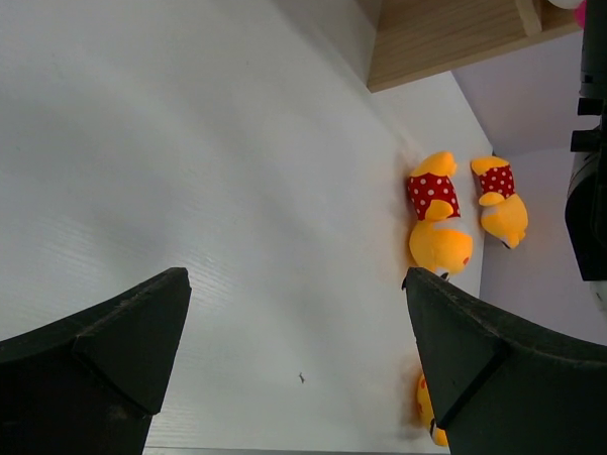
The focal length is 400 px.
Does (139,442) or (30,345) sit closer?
(30,345)

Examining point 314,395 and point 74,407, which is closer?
point 74,407

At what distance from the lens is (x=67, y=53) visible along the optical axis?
26.2 cm

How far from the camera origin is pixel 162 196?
0.308 metres

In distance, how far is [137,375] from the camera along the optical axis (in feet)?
0.352

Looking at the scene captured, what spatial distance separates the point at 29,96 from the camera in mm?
245

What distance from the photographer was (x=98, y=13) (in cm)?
27.8

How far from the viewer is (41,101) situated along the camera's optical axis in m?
0.249

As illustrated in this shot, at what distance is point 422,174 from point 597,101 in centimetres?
40.1

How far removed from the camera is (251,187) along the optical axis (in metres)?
0.377

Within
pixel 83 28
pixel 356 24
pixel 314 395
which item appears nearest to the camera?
pixel 83 28

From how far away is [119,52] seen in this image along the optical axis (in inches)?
11.31

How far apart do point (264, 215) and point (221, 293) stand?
0.285ft

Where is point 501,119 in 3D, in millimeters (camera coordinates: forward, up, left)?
(887, 246, -451)

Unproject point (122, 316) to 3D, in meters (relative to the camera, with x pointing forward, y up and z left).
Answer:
(0.100, -0.022, 0.046)

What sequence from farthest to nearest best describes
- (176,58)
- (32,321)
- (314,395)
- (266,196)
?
(314,395), (266,196), (176,58), (32,321)

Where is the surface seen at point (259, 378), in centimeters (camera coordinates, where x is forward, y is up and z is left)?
(37.3, -14.4, 4.2)

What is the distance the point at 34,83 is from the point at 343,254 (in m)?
0.342

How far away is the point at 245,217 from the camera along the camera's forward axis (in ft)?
1.213

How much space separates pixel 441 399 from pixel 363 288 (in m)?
0.402

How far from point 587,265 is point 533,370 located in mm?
167

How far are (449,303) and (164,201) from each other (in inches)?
10.06

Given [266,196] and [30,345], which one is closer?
[30,345]
